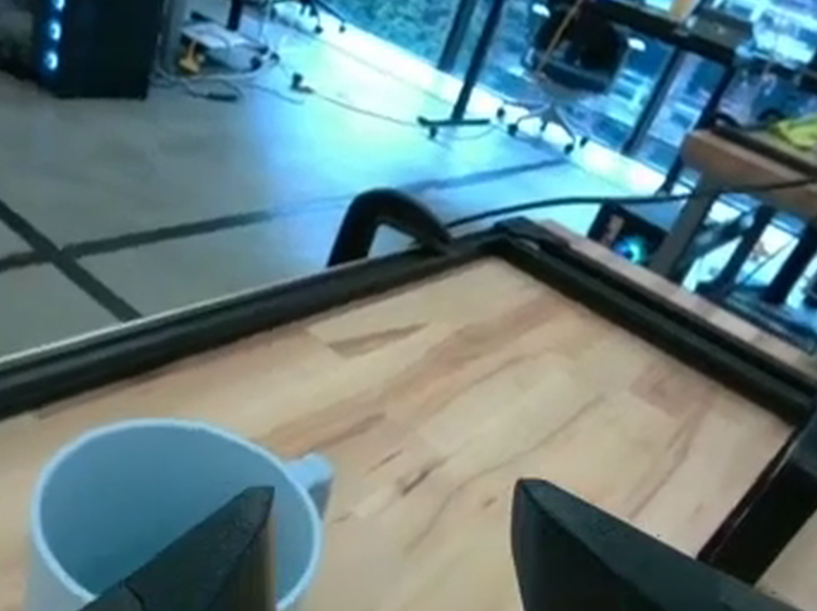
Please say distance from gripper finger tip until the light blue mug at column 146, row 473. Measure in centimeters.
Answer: Looks like 17.2 cm.
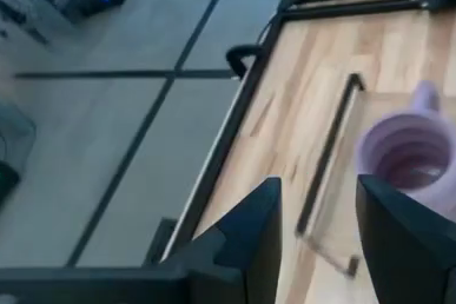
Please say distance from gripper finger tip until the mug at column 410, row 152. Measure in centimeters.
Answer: Looks like 28.7 cm.
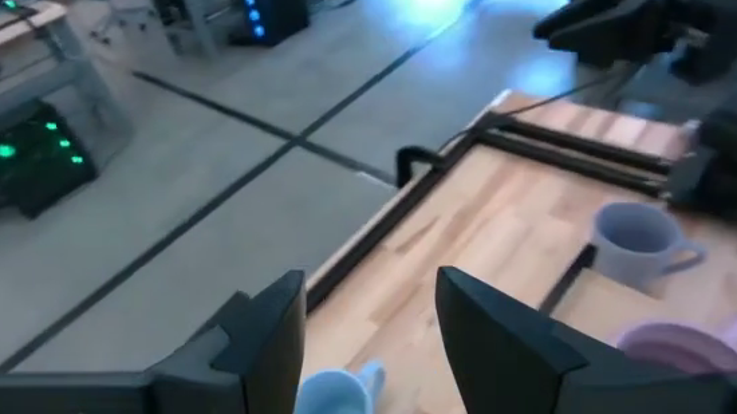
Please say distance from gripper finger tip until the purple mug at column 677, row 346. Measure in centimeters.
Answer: Looks like 28.2 cm.
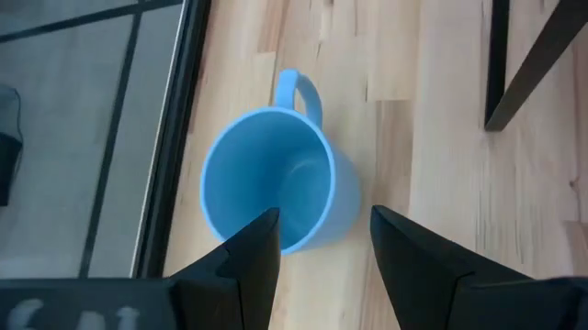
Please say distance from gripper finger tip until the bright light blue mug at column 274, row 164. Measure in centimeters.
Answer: Looks like 13.4 cm.
